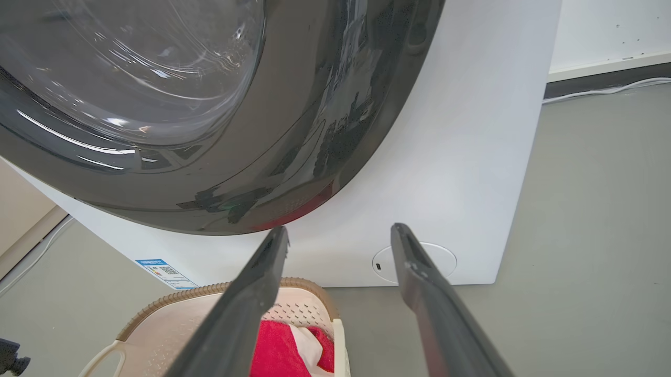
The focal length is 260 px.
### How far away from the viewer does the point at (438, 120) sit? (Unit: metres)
Maybe 0.189 metres.

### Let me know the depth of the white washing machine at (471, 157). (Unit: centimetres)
Roughly 20.9 centimetres from the viewpoint.

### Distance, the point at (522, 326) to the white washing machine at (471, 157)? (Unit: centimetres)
Approximately 26.7 centimetres.

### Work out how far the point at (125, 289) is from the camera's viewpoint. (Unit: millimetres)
Somewhere near 570 millimetres.

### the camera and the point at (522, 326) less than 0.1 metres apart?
No.

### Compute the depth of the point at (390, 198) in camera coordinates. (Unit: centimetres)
It's roughly 25.3 centimetres from the lens.

